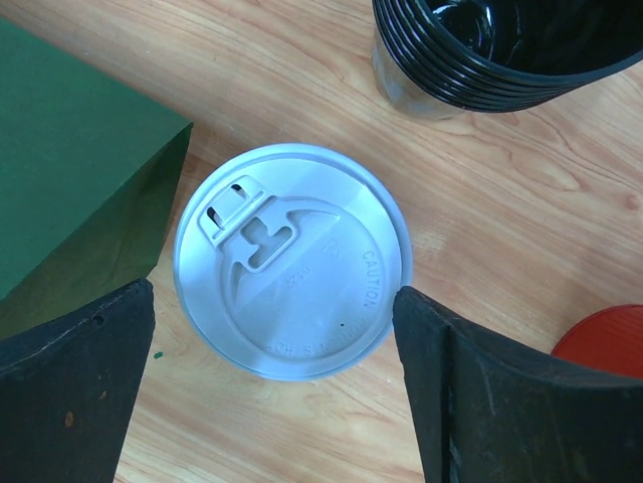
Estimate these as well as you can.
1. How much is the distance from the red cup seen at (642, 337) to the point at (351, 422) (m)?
0.16m
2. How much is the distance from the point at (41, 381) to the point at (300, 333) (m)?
0.09m
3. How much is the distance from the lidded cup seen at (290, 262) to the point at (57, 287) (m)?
0.08m
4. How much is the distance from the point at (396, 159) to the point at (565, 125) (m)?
0.10m
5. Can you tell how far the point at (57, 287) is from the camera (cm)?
14cm or so.
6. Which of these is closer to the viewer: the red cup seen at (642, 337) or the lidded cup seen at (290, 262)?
The lidded cup, by the look of it.
